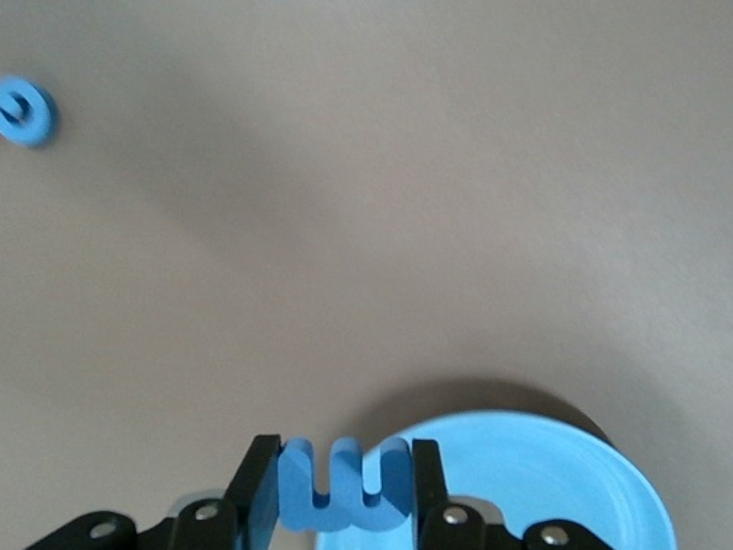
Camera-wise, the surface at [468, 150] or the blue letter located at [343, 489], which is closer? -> blue letter located at [343, 489]
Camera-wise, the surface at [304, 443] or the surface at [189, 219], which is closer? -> surface at [304, 443]
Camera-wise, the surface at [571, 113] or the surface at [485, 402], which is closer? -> surface at [571, 113]
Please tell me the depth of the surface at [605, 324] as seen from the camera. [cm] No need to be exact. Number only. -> 29
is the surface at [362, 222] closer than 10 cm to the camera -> No
